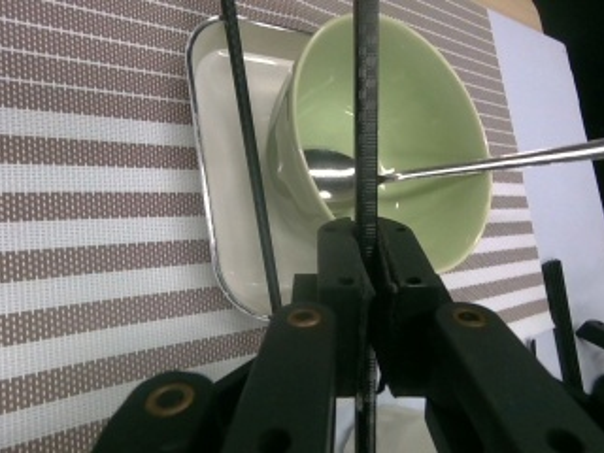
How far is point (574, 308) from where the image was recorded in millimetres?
368

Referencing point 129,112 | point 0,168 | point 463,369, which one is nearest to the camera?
point 463,369

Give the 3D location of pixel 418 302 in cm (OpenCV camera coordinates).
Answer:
(2.2, 1.4, 7.6)

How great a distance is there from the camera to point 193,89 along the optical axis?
0.606 feet

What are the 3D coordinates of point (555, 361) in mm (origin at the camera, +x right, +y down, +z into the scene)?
(216, 115, 336)

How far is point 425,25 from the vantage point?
32.0cm

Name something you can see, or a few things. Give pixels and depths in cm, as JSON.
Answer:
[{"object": "spoon", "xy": [570, 151], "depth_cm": 20.5}]

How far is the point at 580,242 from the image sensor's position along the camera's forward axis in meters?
0.396

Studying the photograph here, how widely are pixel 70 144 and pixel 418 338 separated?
0.528 feet

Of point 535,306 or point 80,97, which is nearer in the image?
point 80,97

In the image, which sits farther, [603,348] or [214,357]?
[603,348]

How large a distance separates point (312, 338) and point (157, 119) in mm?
160

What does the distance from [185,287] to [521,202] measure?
0.298 meters

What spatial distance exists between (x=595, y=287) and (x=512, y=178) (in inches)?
6.34

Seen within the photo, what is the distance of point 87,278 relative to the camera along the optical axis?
0.167 m

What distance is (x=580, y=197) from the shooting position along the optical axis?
0.414 m

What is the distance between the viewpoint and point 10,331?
15.2 centimetres

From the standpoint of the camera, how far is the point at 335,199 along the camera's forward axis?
0.679 ft
